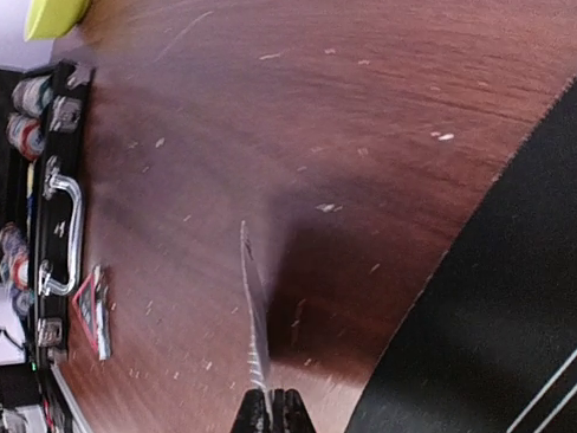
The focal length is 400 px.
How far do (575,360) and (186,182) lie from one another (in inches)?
6.99

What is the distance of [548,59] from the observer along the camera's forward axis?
0.279 ft

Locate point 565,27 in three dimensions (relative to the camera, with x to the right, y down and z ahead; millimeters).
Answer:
(74, -48, 80)

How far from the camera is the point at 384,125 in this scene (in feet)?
0.396

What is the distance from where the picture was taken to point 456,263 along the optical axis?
103 mm

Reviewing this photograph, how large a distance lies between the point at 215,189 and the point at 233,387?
0.091 meters

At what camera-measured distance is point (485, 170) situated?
0.099m

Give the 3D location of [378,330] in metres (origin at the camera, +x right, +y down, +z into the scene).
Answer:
(0.029, 0.036, 0.122)

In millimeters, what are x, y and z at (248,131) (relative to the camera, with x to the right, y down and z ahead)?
(-16, -35, 164)

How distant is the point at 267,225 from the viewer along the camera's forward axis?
0.512ft

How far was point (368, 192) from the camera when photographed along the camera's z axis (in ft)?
0.411

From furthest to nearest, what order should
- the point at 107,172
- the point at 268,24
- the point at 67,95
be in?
the point at 67,95 → the point at 107,172 → the point at 268,24

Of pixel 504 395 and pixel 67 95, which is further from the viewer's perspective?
pixel 67 95

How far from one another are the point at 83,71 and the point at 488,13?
0.314 metres

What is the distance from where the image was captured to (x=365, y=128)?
0.126 meters

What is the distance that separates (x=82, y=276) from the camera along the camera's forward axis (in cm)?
30.9

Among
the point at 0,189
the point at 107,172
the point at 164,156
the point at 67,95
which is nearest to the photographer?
the point at 164,156

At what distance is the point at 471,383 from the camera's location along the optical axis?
0.321 feet

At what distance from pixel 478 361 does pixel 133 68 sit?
0.257 m

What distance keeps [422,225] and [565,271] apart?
44mm

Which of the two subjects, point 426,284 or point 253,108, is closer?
point 426,284

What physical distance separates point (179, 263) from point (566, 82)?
18.3 cm

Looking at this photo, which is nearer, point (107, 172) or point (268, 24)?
point (268, 24)
